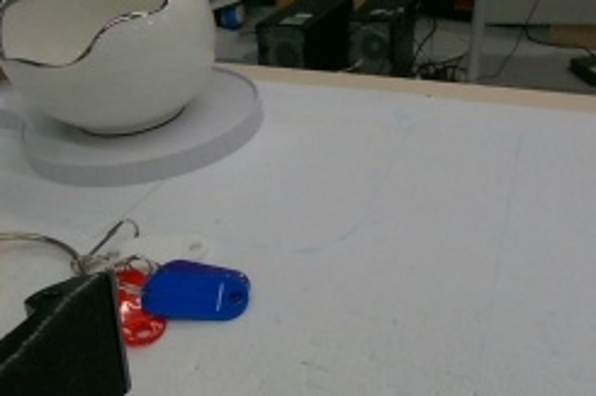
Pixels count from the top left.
Q1. Figure out the length of the blue tag at (195, 290).
A. 4.5 cm B. 8.5 cm
A1. A

Q2. Distance of the blue tag at (195, 290) relative to the red tag at (142, 324)?
A. 0.6 cm B. 2.7 cm C. 1.3 cm
A2. B

Q3. Quick one: depth of the blue tag at (195, 290)?
A. 14.1 cm B. 5.3 cm C. 8.6 cm D. 23.0 cm
A3. D

